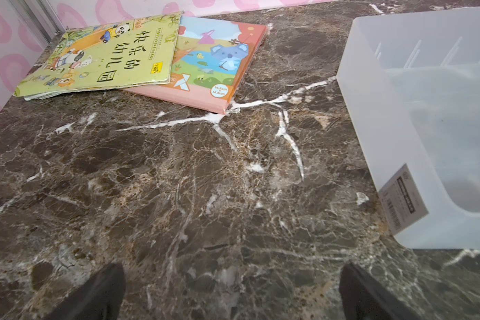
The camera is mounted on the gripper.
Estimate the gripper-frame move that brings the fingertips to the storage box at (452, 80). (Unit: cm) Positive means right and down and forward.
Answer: 21.5, -3.9, 16.4
